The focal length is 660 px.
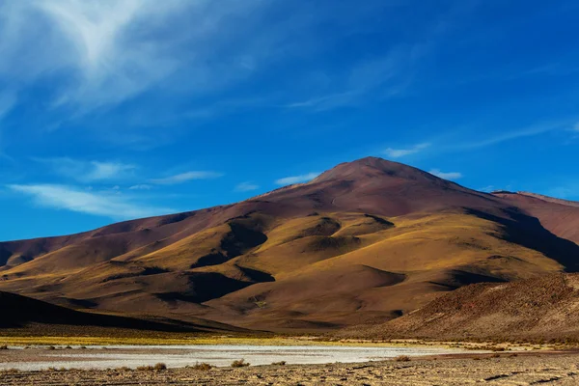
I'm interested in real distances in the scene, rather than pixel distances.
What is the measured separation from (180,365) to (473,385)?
1851 centimetres

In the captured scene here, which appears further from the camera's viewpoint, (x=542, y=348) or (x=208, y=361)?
(x=542, y=348)

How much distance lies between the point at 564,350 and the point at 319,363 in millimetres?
22855

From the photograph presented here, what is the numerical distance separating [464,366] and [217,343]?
4626cm

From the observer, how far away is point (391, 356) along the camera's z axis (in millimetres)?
46531

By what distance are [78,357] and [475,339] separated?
48.6m

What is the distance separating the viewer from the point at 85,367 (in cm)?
3456

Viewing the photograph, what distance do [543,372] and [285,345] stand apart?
140 ft

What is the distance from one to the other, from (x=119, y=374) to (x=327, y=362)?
14.7 m

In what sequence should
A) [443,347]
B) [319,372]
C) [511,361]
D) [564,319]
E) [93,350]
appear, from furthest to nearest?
1. [564,319]
2. [443,347]
3. [93,350]
4. [511,361]
5. [319,372]

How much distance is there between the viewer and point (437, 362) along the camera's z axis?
37500mm

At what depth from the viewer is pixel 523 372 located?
28984 mm

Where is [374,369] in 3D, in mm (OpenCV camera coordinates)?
(4130, 8518, 32000)

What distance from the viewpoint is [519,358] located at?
40500 millimetres

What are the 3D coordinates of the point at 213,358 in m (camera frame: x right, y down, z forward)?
(-5.18, 11.33, 45.28)

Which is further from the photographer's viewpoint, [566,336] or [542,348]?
[566,336]

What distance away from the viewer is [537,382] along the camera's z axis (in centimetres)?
2453

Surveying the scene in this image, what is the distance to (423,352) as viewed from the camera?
53062mm

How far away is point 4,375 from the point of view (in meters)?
27.5

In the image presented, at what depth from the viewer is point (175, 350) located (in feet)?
185

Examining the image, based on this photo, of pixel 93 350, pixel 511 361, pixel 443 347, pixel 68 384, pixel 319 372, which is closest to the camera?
pixel 68 384

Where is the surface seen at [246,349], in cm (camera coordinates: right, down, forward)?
(-382, 1395, 5884)

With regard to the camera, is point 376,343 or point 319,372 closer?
point 319,372
